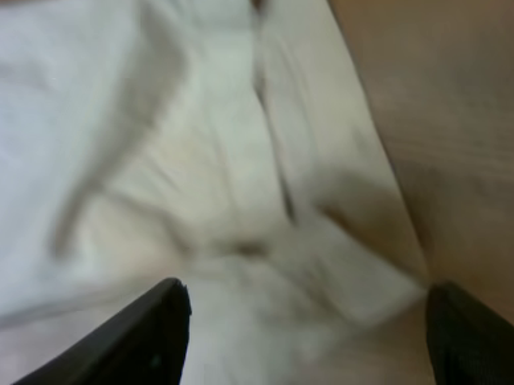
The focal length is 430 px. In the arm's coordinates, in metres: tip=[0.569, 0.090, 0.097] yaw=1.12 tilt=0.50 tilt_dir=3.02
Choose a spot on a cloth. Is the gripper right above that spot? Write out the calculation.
Cloth: at (134, 144)
Spot straight below the gripper: (346, 229)
Gap right in the picture ≈ -0.110 m
Gap up in the picture ≈ 0.040 m
Picture right, in the arm's axes = (cos(yaw), sin(yaw)) = (cos(1.12), sin(1.12)) = (0.436, 0.900)
Picture up, in the arm's axes = (-sin(yaw), cos(yaw)) = (-0.900, 0.436)
Move = gap right × picture right + gap up × picture up = -0.110 × (0.436, 0.900) + 0.040 × (-0.900, 0.436) = (-0.084, -0.082) m
Target = tip + move = (0.569, 0.090) + (-0.084, -0.082) = (0.485, 0.008) m
Distance to move = √((-0.084)² + (-0.082)²) = 0.117 m
Lined up (within 0.02 m)? 0.117 ≥ 0.02, so no
